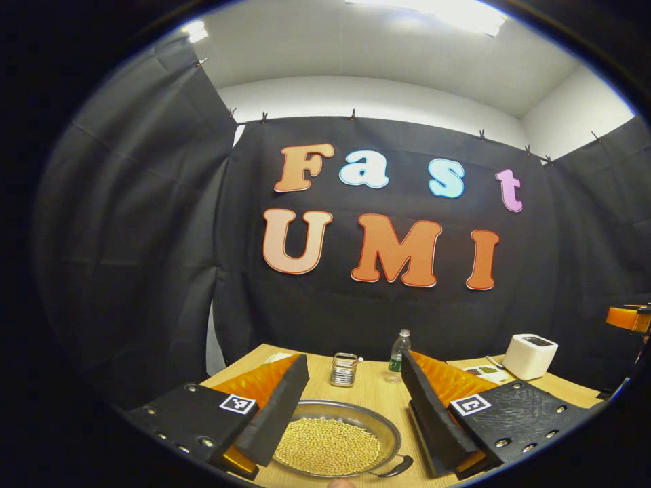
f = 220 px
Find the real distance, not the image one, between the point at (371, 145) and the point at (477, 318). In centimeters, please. 100.5
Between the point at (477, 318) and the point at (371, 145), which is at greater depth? point at (371, 145)
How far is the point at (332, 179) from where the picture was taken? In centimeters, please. 91.4
